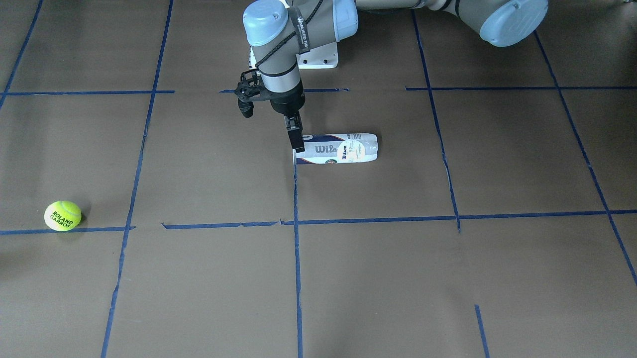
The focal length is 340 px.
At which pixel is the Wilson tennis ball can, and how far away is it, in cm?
(334, 148), 85.7 cm
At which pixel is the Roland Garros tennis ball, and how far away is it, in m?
(63, 216), 0.761 m
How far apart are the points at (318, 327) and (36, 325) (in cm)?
59.2
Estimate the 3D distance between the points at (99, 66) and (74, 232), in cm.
50.3
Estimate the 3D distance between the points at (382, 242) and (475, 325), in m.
0.26
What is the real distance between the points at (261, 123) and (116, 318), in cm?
56.7
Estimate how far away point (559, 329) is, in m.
0.76
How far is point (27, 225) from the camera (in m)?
0.80
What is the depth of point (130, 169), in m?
0.87
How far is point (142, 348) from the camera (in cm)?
70.9
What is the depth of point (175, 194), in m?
0.84
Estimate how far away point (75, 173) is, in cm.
85.9
